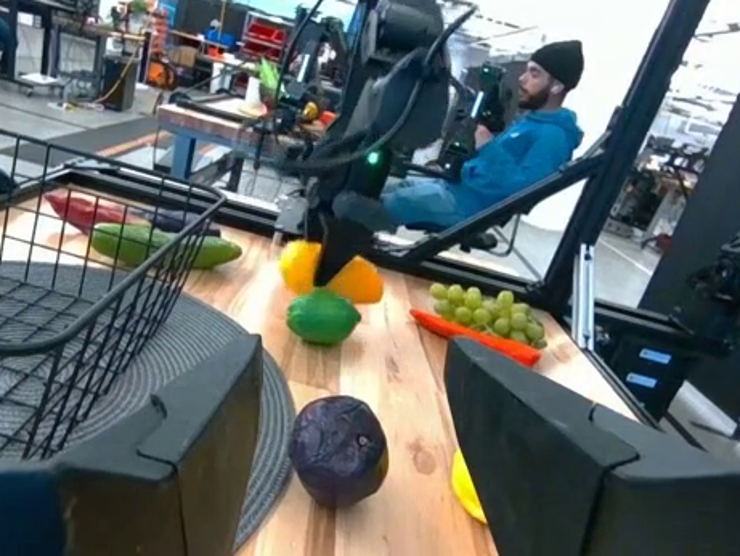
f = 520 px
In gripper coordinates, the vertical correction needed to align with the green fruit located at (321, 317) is 148 millimeters down.
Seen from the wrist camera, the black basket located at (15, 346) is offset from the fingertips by 113 millimeters left.
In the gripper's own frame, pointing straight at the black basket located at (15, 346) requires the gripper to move down.
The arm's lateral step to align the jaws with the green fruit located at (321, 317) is 7 millimeters left.
